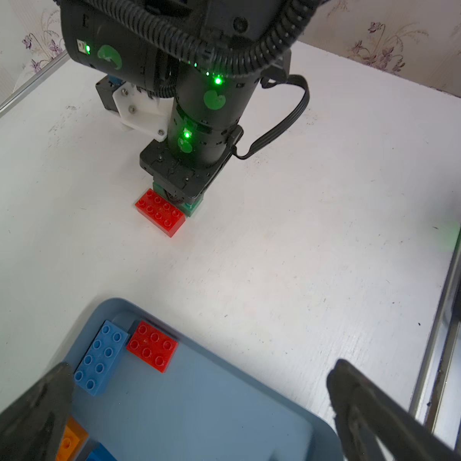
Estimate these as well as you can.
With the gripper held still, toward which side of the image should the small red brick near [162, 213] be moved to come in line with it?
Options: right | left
right
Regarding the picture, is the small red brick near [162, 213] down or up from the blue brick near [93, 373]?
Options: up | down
up
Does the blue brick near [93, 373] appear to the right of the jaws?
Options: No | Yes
No
